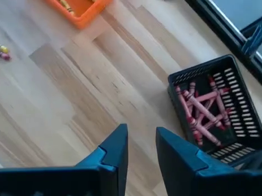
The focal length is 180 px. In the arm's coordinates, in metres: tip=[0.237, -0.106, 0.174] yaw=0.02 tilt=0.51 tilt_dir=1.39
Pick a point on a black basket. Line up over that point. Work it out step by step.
Black basket: pixel (216, 107)
Spot straight below the gripper: (122, 130)
Offset right in the picture ≈ 0.162 m
Offset up in the picture ≈ 0.039 m
Picture right, in the arm's axes = (cos(yaw), sin(yaw)) = (cos(0.02), sin(0.02)) = (1.000, 0.020)
Picture up, in the arm's axes = (-sin(yaw), cos(yaw)) = (-0.020, 1.000)
Move = offset right * picture right + offset up * picture up = 0.162 * (1.000, 0.020) + 0.039 * (-0.020, 1.000) = (0.161, 0.042) m
New position = tip + move = (0.237, -0.106) + (0.161, 0.042) = (0.398, -0.064) m
Length of the move = sqrt(0.161^2 + 0.042^2) = 0.166 m
Lined up before the move (within 0.02 m)? 0.166 >= 0.02, so no
